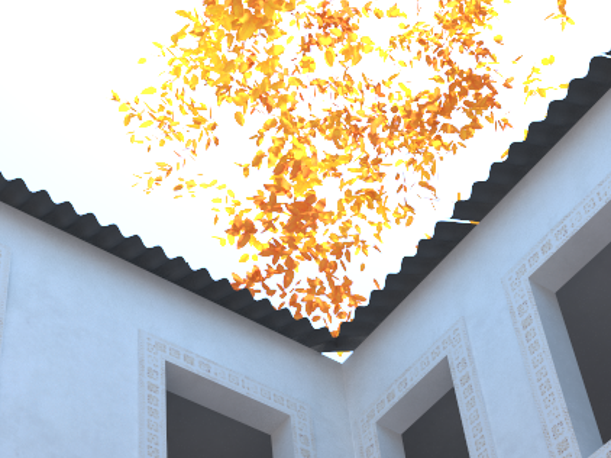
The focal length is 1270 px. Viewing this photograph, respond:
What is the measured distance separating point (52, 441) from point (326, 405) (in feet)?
5.33

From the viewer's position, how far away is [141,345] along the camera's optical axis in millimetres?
5264

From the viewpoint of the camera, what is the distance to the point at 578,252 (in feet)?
16.9

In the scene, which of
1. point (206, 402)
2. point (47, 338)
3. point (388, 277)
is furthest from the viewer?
point (388, 277)

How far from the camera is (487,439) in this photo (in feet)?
16.2

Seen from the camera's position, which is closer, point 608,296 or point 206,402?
point 206,402

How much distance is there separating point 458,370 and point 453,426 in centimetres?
125

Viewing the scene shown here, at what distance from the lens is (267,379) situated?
5.66 m

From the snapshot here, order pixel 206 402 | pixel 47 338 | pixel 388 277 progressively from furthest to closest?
pixel 388 277, pixel 206 402, pixel 47 338

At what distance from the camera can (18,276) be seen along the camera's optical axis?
201 inches

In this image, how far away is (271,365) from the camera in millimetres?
5755

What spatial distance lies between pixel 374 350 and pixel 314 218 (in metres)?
3.57

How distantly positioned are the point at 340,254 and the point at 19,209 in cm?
502

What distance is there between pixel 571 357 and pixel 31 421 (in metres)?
2.06

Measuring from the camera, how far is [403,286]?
19.4ft

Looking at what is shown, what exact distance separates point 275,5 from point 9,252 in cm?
431

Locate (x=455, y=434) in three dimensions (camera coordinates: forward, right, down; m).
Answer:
(6.51, 0.77, 1.03)

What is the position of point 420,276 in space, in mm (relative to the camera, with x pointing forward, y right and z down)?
(5993, 527, 220)

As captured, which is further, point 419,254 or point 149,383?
point 419,254

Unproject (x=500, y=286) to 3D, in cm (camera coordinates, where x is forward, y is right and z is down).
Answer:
(535, 79, 24)

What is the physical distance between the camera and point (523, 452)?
4.73m

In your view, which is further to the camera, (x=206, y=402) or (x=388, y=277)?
(x=388, y=277)

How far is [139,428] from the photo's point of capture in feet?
16.0
